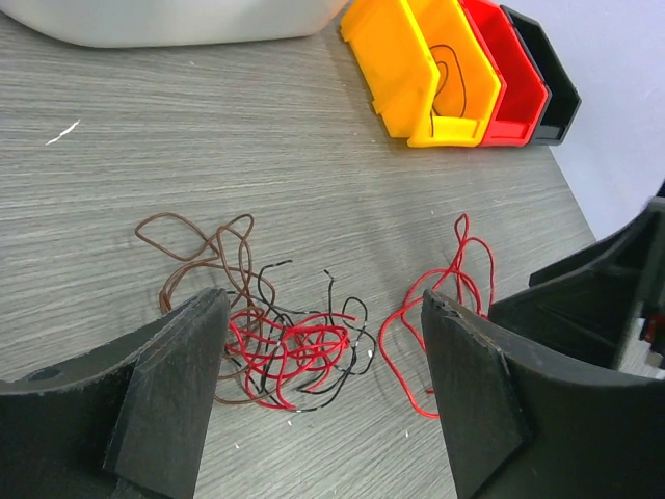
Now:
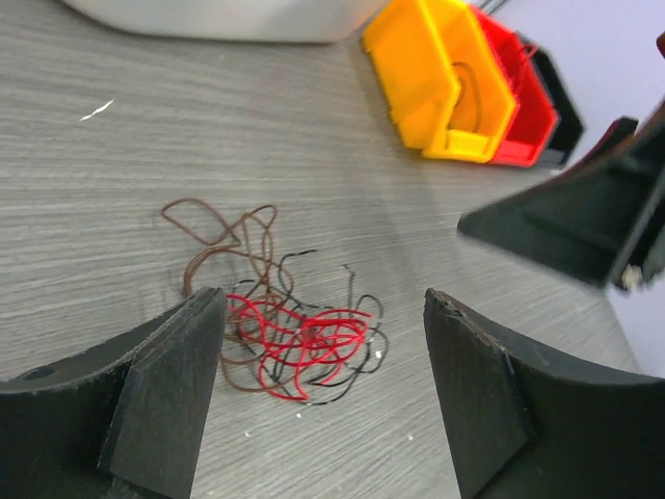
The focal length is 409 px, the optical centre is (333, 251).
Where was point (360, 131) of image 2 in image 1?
[341, 126]
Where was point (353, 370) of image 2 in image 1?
[343, 372]
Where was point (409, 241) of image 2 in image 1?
[398, 235]
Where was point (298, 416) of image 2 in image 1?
[289, 423]
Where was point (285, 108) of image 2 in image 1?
[261, 110]
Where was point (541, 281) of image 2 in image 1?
[540, 262]
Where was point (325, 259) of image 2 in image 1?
[310, 262]
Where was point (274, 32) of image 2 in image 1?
[244, 32]
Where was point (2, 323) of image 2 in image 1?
out of view
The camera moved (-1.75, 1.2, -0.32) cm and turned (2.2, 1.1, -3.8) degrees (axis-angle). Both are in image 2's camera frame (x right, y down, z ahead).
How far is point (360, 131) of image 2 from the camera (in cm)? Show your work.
In image 1: (341, 126)
Lens distortion: small
With the camera's turn undone = (341, 126) rotated by (-2.2, -1.1, 3.8) degrees = (341, 144)
Shift in x = 341 − 360 = -19 px
Pixels from centre = 341 − 333 = 8 px
Depth = (focal length × move right − pixels from centre × move ahead) ÷ shift = (409 × (-1.75) − 8 × (-0.32)) ÷ (-19) = (-715.75 − (-2.56)) ÷ (-19) = -713.19 ÷ (-19) = 37.5 cm
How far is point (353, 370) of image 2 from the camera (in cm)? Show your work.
In image 1: (343, 372)
Lens distortion: small
With the camera's turn undone = (343, 372) rotated by (-2.2, -1.1, 3.8) degrees = (327, 389)
Shift in x = 327 − 353 = -26 px
Pixels from centre = 327 − 333 = -6 px
Depth = (focal length × move right − pixels from centre × move ahead) ÷ shift = (409 × (-1.75) − (-6) × (-0.32)) ÷ (-26) = (-715.75 − 1.92) ÷ (-26) = -717.67 ÷ (-26) = 27.6 cm
